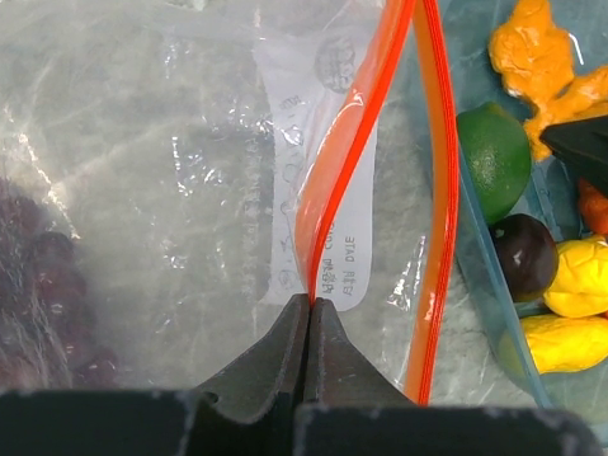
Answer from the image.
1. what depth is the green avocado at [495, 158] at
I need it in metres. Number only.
0.328
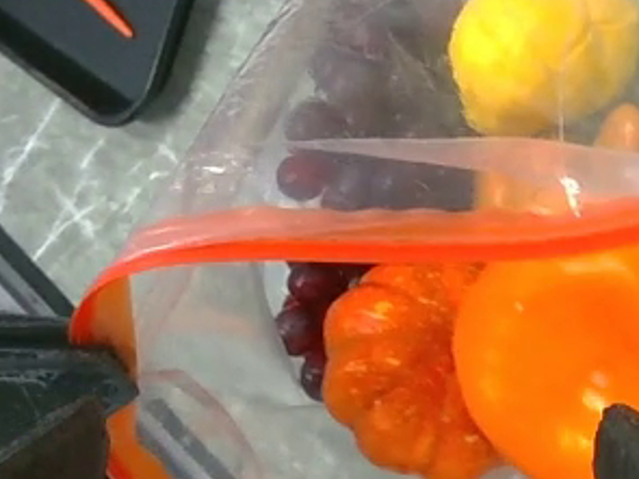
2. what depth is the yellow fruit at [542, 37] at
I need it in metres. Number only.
0.285
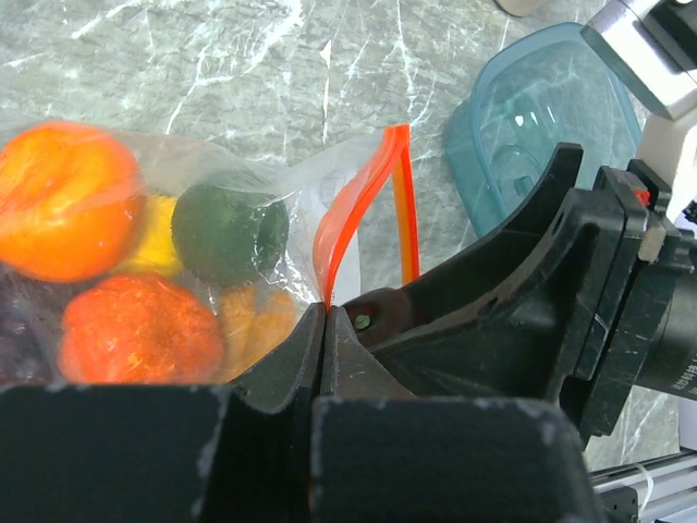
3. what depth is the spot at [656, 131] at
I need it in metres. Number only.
0.141
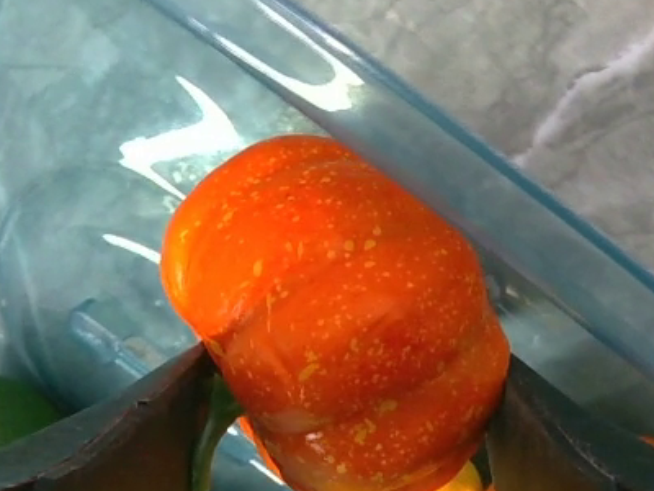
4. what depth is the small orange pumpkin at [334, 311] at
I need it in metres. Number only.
0.106
